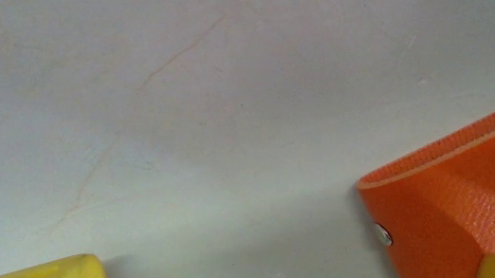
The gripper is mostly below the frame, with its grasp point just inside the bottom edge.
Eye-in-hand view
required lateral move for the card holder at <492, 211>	right
